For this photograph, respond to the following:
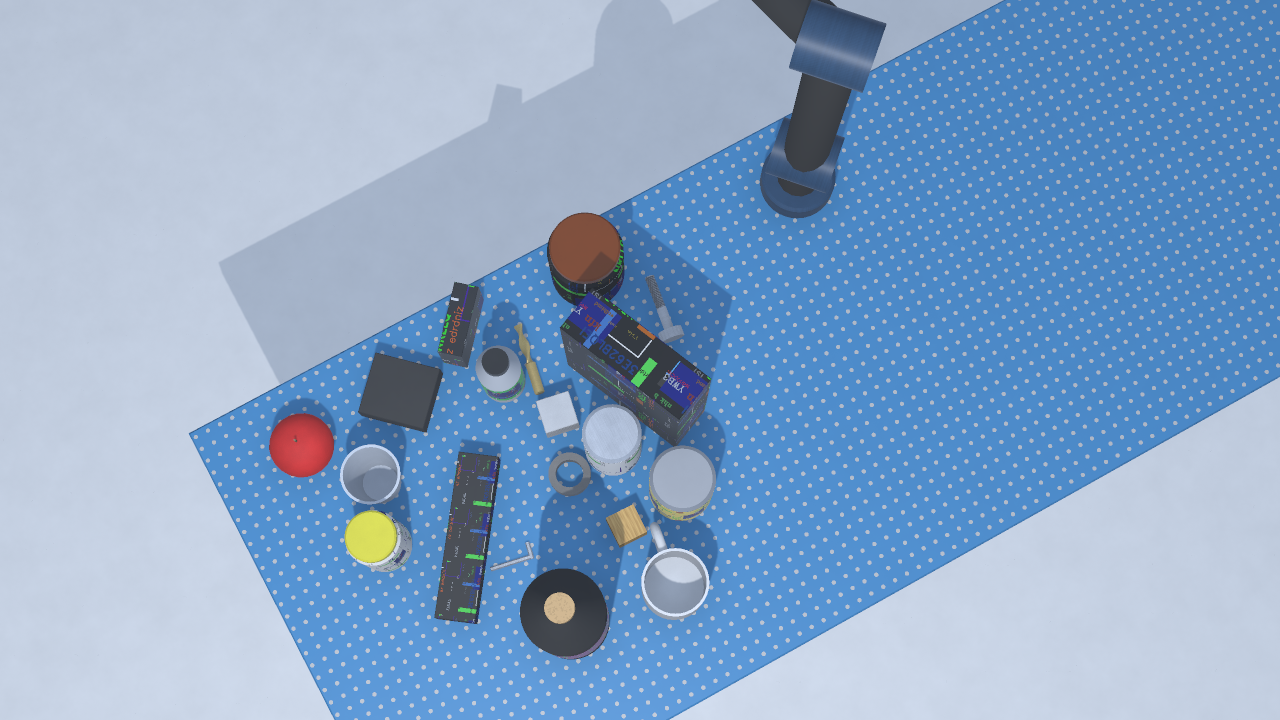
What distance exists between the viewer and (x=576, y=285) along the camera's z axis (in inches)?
80.23

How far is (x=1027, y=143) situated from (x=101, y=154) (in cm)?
152.6

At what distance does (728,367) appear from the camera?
2.134 meters

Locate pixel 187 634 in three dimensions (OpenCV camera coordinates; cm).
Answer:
(-69.4, 42.1, 278.1)

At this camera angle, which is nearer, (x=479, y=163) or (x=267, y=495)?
(x=267, y=495)

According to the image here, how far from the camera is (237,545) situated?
280.6 cm

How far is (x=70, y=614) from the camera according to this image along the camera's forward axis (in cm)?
278.7

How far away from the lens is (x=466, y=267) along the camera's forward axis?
288.6 cm

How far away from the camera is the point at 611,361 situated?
191.1cm

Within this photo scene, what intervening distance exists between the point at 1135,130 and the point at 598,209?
97.8cm

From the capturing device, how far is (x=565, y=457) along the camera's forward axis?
2096mm

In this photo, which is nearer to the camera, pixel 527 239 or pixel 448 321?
pixel 448 321

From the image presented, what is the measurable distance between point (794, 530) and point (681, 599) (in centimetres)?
15.4

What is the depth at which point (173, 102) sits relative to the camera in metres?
2.936

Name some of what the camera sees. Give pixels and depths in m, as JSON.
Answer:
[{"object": "hex key", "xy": [517, 560], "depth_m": 2.089}, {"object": "bolt", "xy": [663, 313], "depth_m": 2.125}]

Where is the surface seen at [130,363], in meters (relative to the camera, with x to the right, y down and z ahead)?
(-0.803, 0.006, 2.858)

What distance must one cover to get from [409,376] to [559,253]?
0.236 meters

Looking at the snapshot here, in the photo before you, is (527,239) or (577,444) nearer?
(577,444)
